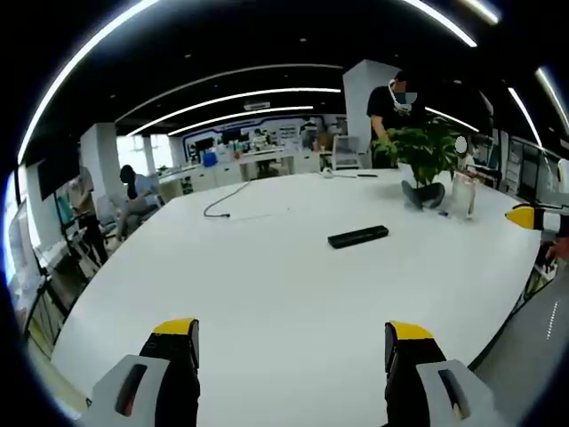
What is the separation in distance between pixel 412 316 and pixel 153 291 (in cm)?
47.2

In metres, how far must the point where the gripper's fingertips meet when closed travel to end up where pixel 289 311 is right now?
0.150

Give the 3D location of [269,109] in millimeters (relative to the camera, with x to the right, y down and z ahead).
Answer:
(-687, -3294, 4468)

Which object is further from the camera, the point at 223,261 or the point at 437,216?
the point at 437,216

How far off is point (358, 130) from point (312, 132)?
2.677 ft

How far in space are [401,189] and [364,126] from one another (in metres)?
2.529

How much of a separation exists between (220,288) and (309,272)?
16.4 cm

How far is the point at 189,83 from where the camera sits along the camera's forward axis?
237.7 centimetres

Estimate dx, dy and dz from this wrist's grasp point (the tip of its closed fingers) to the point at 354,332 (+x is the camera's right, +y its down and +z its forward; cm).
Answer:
(8.1, 8.5, 8.6)

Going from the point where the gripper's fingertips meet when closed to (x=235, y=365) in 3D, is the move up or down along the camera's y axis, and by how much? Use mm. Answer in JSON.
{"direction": "down", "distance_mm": 117}

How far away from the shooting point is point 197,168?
250.7cm

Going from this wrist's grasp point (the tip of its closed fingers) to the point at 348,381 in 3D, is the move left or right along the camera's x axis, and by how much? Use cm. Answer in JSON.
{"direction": "right", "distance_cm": 6.1}

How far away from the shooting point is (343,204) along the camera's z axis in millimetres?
608

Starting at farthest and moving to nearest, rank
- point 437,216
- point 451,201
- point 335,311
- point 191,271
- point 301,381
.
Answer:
point 451,201 → point 437,216 → point 191,271 → point 335,311 → point 301,381

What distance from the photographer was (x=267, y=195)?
0.780 m

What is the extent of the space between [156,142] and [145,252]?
16.647 ft

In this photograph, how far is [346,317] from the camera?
0.773 feet

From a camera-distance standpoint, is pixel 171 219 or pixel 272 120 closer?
pixel 171 219

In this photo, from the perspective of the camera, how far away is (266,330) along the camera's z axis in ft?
0.747

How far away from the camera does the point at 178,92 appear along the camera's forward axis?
2615 millimetres

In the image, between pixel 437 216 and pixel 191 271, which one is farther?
pixel 437 216

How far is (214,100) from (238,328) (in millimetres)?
4739

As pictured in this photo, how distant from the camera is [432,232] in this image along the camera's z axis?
39.5 cm

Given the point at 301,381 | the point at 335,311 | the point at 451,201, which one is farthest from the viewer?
the point at 451,201

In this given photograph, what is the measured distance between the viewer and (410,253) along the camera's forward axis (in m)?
0.340

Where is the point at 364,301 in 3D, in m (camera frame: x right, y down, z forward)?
(0.105, 0.110, 0.256)

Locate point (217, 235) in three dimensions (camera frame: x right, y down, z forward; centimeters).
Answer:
(-21.6, 2.0, 49.6)
